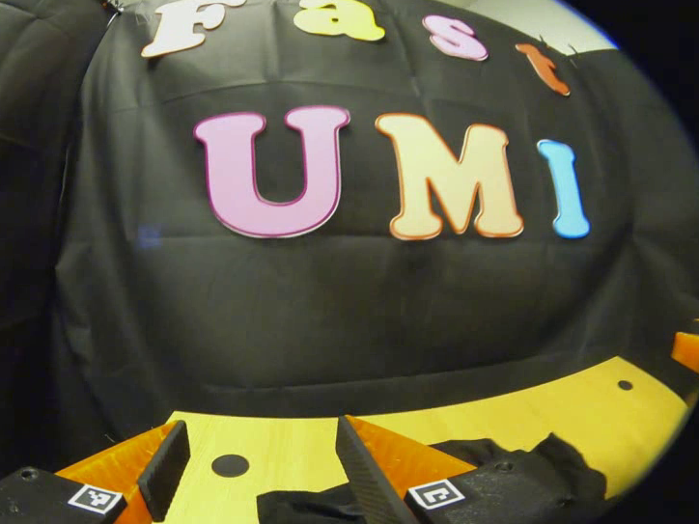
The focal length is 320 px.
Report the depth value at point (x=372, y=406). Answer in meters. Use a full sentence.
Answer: Judging by eye, point (x=372, y=406) is 0.629m from the camera.
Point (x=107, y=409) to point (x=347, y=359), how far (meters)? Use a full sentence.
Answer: The real-world distance between point (x=107, y=409) and point (x=347, y=359) is approximately 0.594m.
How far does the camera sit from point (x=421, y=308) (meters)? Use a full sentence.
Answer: From where the picture was taken, point (x=421, y=308) is about 0.623m away.
